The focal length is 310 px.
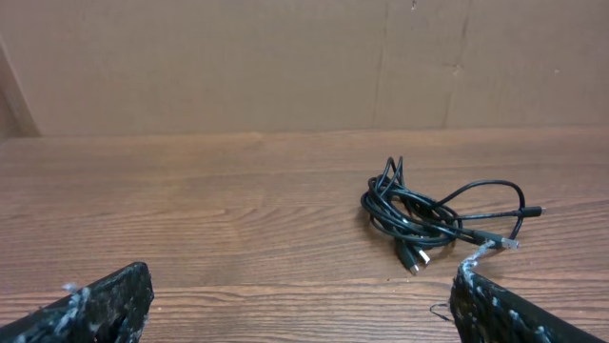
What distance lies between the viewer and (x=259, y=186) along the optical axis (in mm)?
449

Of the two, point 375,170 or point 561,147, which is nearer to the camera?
point 375,170

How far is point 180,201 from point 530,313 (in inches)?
16.33

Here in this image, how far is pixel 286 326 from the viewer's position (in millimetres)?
261

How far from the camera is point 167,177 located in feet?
1.55

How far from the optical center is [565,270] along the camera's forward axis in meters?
0.31

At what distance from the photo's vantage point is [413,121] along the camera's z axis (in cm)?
62.0

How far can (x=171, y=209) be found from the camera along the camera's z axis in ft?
1.32

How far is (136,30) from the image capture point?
1.717 feet

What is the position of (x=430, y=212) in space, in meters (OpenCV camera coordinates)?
(0.150, 0.049, 0.371)

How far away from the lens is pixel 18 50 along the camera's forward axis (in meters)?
0.54

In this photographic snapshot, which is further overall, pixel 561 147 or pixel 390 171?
pixel 561 147

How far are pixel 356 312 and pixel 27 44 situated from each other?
0.68m

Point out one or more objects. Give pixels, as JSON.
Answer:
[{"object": "cables", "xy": [433, 216]}]

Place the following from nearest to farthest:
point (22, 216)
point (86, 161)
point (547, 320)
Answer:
1. point (547, 320)
2. point (22, 216)
3. point (86, 161)

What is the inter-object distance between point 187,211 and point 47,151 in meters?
0.37

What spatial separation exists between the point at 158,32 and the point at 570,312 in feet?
2.16

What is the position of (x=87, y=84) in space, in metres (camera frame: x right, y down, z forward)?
(-0.402, -0.162, 0.564)
